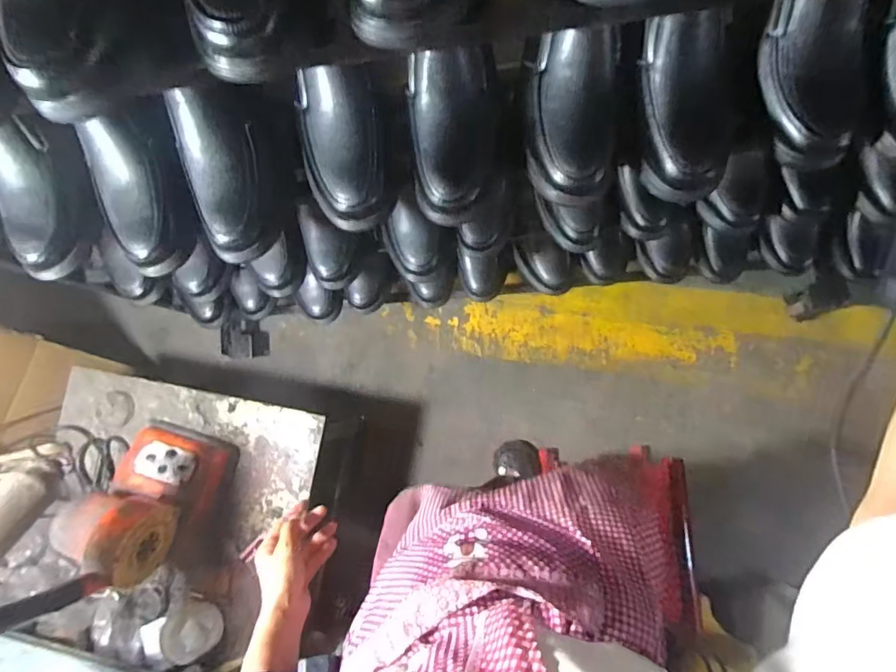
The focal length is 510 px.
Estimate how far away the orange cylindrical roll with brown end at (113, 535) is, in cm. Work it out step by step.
Edges: (48, 537), (174, 537)
Physical size ≈ 20.6 cm
Apparent size = 174 - 48 = 126 px
Depth = focal length * physical size / apparent size = 510 * 20.6 / 126 = 83.4 cm
